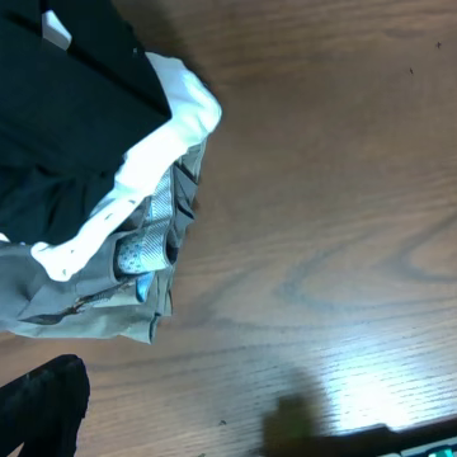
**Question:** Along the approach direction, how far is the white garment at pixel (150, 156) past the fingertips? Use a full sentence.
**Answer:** In the pointing direction, the distance still to close between the jaws and the white garment at pixel (150, 156) is 27.1 centimeters.

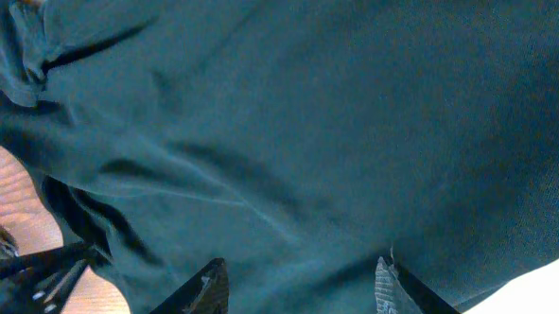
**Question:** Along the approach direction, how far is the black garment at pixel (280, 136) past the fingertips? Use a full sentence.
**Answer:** In the pointing direction, the distance still to close between the jaws and the black garment at pixel (280, 136) is 14.7 centimeters.

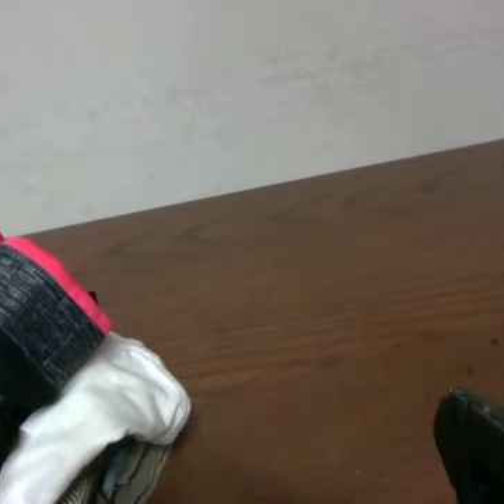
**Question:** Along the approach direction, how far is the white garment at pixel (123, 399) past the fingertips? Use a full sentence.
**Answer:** In the pointing direction, the distance still to close between the jaws and the white garment at pixel (123, 399) is 11.2 centimeters.

